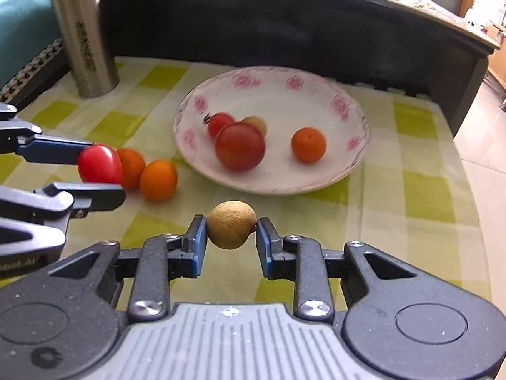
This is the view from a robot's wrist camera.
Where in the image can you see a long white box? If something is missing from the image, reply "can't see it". can't see it
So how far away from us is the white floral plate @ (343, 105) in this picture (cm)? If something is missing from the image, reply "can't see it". 27.6 cm
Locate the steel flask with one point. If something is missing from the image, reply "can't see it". (84, 28)
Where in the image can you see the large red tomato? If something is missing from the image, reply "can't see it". (239, 146)
